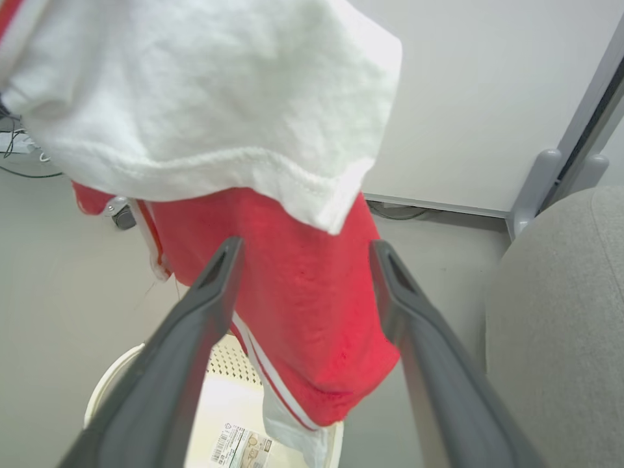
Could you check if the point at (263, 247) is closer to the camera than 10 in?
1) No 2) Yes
2
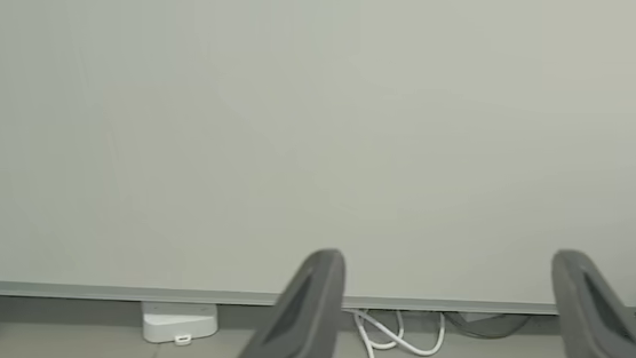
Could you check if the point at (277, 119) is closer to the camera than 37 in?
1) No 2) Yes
2
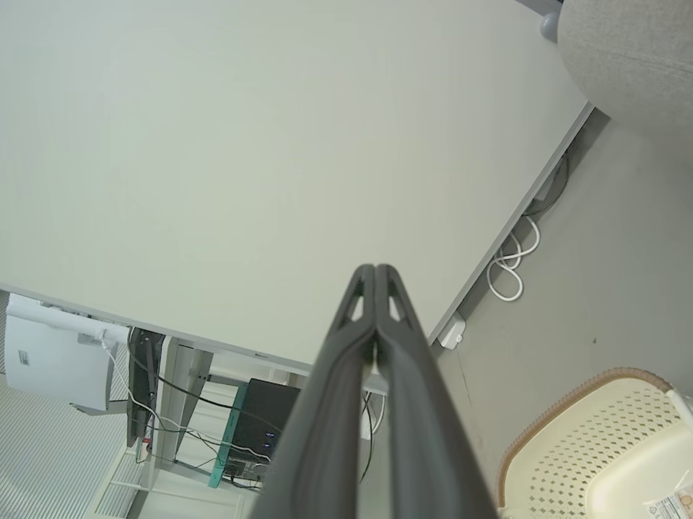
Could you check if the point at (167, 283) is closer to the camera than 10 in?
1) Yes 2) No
2
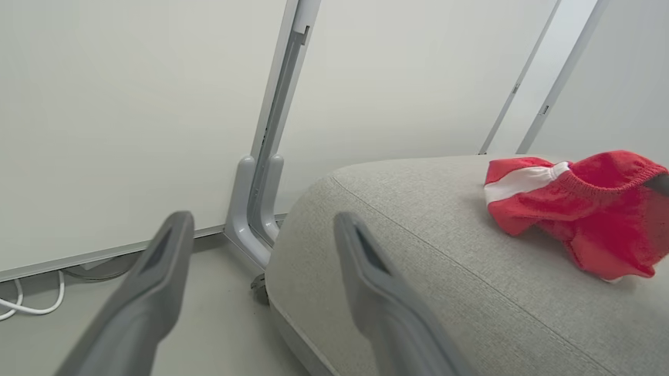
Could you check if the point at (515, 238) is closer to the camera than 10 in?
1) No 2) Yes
1
